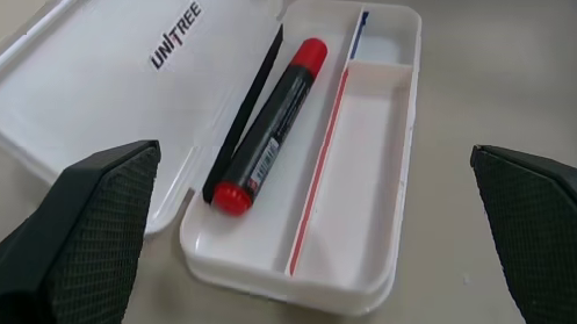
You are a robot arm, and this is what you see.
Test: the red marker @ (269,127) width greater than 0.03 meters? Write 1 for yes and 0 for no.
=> 0
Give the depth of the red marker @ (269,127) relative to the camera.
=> About 0.223 meters
